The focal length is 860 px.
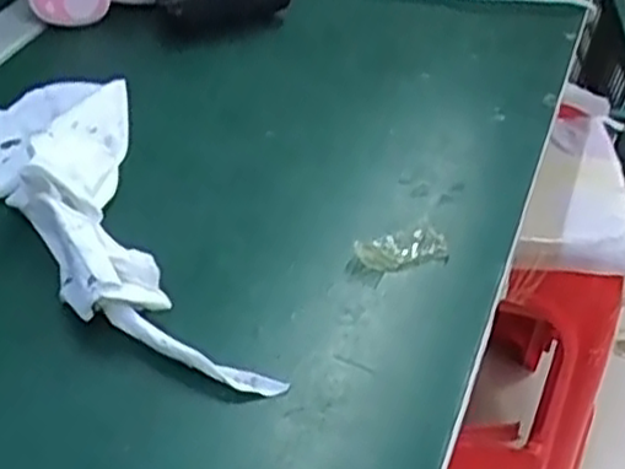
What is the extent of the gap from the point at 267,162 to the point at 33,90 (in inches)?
7.35

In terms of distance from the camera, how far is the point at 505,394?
4.367 feet

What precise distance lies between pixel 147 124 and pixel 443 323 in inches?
9.59

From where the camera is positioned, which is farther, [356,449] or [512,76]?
[512,76]

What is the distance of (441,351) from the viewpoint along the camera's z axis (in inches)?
19.31

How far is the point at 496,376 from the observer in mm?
1320

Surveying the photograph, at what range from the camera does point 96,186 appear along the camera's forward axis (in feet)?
1.724

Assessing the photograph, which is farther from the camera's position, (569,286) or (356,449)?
(569,286)

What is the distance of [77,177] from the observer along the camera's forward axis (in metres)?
0.525

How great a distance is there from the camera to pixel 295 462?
1.399 feet

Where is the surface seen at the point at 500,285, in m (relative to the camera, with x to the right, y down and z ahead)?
(0.115, 0.031, 0.529)

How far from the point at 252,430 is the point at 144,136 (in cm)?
23.9

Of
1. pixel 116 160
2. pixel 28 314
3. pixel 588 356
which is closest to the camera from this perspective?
pixel 28 314

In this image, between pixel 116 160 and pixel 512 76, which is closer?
pixel 116 160

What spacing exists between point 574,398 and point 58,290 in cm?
72.1

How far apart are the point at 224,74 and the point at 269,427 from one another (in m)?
0.311

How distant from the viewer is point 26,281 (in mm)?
494

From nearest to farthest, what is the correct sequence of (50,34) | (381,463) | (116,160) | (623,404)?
1. (381,463)
2. (116,160)
3. (50,34)
4. (623,404)

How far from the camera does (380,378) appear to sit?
1.539ft

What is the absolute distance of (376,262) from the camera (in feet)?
1.731

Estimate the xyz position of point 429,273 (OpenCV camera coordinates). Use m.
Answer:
(0.072, 0.024, 0.530)

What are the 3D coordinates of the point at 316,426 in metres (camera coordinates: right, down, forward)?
(0.002, 0.099, 0.441)

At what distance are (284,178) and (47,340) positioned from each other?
0.182 m
